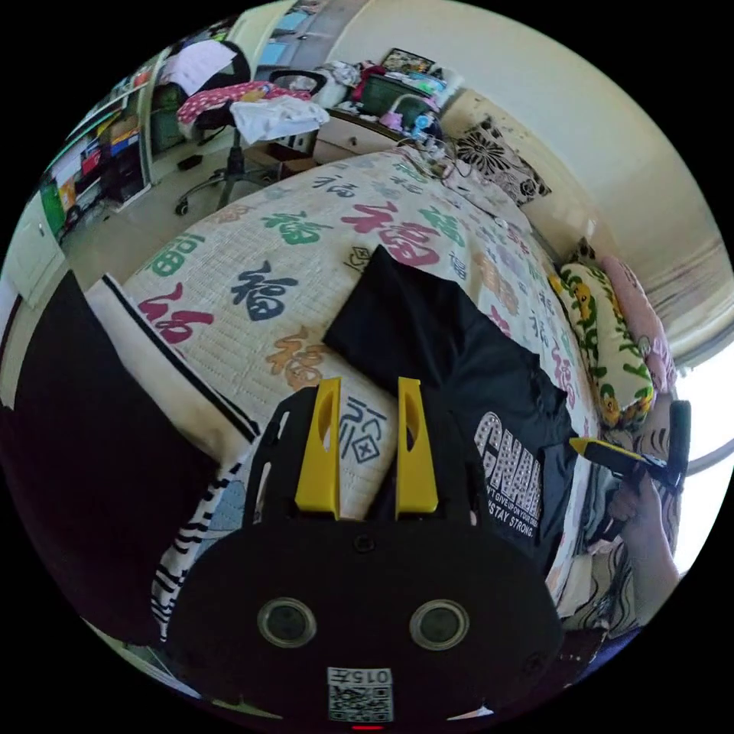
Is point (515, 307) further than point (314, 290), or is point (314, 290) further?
point (515, 307)

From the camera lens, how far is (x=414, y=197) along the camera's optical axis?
0.662 metres

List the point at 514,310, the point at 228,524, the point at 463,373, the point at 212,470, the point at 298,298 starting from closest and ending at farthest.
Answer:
the point at 212,470
the point at 228,524
the point at 298,298
the point at 463,373
the point at 514,310

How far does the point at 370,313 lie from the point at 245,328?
0.697 ft

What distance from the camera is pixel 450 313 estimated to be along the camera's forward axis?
43.9 centimetres

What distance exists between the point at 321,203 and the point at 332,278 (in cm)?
29.3

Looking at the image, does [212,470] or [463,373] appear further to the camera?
[463,373]

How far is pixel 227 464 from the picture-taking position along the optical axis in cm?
16.8

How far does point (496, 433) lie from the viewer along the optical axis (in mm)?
428

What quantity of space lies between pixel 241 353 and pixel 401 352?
0.260 metres

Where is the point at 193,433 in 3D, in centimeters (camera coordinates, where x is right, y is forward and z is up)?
(-16.1, 15.0, -5.4)

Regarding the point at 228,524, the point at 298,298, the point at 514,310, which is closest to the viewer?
the point at 228,524

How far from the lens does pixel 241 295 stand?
302 mm

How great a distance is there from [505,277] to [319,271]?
29.99 inches

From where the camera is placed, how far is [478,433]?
39.6 centimetres

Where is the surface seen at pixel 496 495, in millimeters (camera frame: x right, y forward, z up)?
(272, 375, -263)

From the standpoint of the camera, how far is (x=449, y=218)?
708 mm

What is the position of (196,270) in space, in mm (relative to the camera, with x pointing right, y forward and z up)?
(-314, 281, 187)

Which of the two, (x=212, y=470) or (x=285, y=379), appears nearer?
(x=212, y=470)

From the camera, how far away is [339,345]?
33.5 cm

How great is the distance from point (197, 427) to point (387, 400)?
26.4 centimetres

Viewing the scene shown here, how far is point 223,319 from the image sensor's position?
0.281 metres

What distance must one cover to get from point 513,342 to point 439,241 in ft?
1.257
